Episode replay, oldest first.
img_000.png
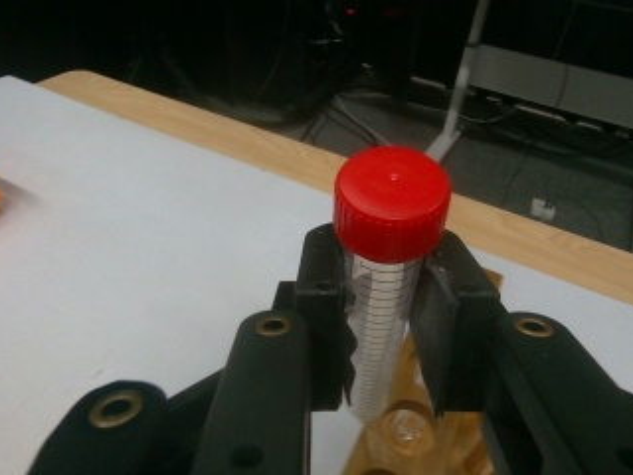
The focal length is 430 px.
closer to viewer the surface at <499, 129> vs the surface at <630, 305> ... the surface at <630, 305>
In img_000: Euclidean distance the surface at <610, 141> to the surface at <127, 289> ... 2.1 meters
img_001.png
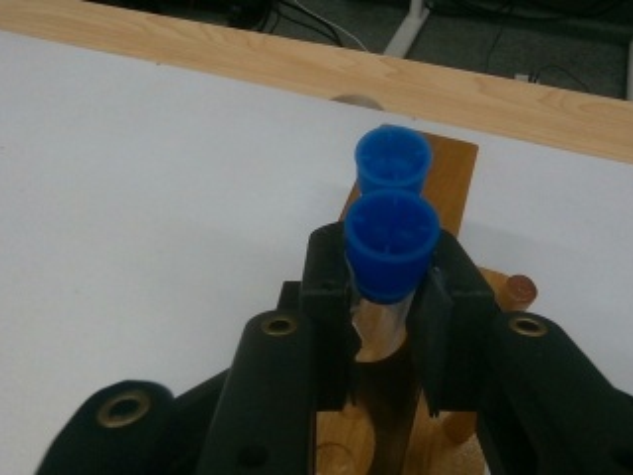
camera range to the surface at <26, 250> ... 0.2 meters
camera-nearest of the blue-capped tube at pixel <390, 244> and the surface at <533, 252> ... the blue-capped tube at pixel <390, 244>
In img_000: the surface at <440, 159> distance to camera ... 1.6 meters
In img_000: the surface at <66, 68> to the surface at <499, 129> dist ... 1.6 meters
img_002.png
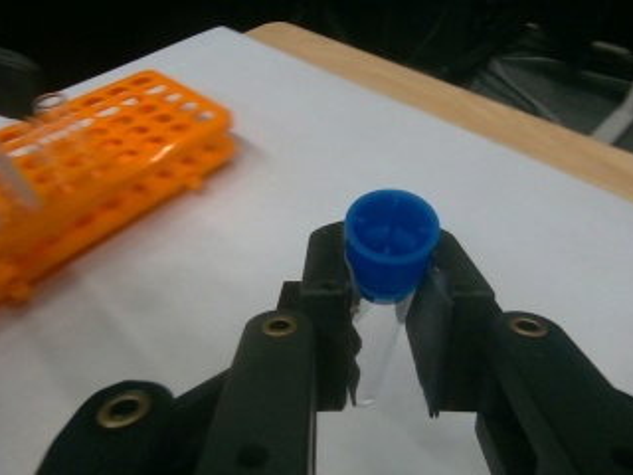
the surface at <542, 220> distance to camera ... 0.3 meters
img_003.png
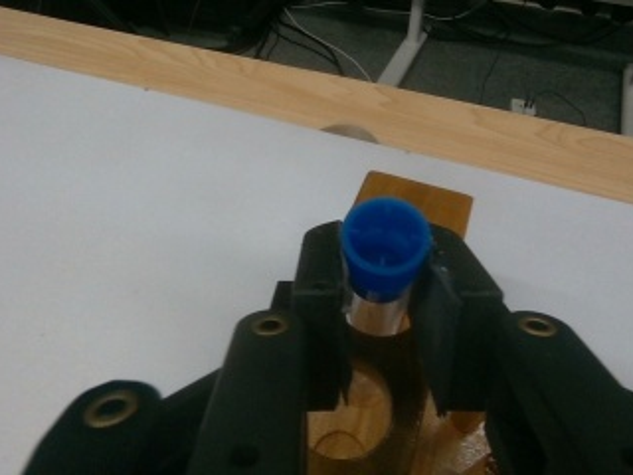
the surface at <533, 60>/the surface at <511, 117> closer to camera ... the surface at <511, 117>
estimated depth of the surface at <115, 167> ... 0.3 meters
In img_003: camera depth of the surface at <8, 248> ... 0.2 meters
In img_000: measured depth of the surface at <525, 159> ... 1.7 meters
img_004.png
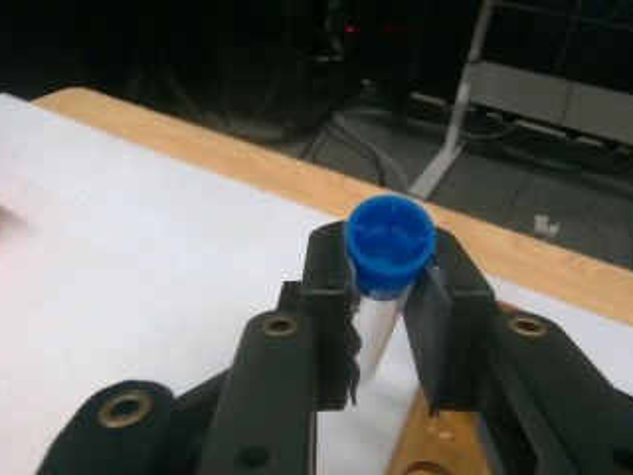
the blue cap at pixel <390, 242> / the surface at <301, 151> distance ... 1.7 meters
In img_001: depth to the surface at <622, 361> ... 0.2 meters
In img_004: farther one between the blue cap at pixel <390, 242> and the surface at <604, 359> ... the surface at <604, 359>
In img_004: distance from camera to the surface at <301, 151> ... 1.7 meters
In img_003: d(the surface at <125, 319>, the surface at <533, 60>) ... 1.7 meters
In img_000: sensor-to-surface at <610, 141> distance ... 1.8 meters
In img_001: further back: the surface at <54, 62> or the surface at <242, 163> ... the surface at <54, 62>
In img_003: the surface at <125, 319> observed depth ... 0.2 meters
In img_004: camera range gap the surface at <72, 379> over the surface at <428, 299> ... 0.2 meters
